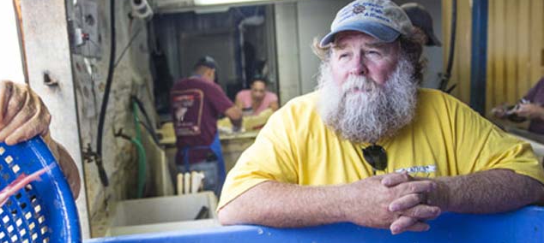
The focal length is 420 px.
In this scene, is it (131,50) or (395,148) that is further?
(131,50)

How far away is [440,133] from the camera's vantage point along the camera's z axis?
4.06 feet

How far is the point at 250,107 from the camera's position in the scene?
402 centimetres

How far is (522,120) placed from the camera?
2.29 metres

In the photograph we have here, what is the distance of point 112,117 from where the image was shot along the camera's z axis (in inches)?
102

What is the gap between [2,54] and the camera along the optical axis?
1476mm

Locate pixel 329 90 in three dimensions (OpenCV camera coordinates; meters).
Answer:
(0.18, -0.10, 1.29)

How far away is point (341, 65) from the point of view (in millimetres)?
1249

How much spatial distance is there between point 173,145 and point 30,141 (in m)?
2.77

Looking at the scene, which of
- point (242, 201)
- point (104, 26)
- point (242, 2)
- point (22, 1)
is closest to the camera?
point (242, 201)

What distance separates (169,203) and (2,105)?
1.88m

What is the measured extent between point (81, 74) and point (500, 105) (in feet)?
7.52

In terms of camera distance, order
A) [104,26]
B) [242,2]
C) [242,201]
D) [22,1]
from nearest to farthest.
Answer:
[242,201] → [22,1] → [104,26] → [242,2]

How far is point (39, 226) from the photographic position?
728 mm

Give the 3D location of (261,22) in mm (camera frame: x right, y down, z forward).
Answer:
(-108, -999, 4212)

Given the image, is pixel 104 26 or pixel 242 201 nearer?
pixel 242 201

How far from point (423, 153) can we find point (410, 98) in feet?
0.55

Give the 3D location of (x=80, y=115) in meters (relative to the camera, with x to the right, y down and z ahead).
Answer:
(-0.83, -0.02, 1.80)

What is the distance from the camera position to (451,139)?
1227 mm

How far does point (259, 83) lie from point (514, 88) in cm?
218

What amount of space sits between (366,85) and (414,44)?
0.26 metres

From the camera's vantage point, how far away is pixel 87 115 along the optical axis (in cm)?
193

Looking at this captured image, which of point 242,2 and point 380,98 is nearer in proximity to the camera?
point 380,98
